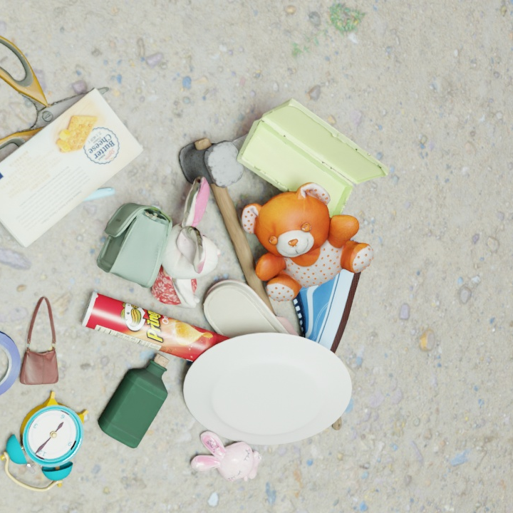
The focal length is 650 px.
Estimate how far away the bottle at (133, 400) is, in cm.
93.6
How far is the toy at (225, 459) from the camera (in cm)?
100.0
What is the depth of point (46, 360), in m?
0.889
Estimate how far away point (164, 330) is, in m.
0.901
